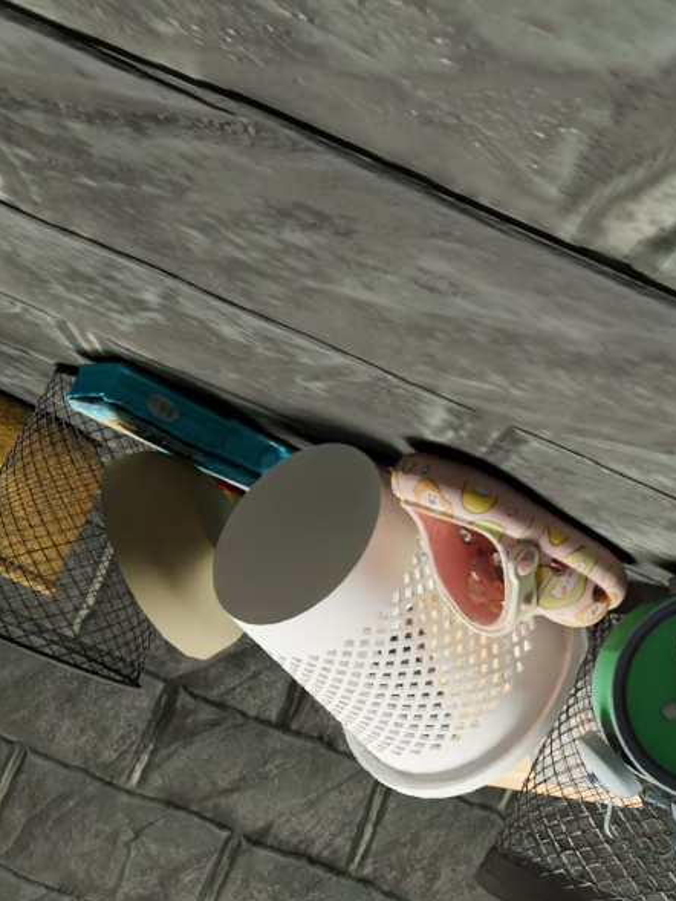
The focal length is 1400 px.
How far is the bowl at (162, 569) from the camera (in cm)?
96.6
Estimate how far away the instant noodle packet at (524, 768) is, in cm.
110.5
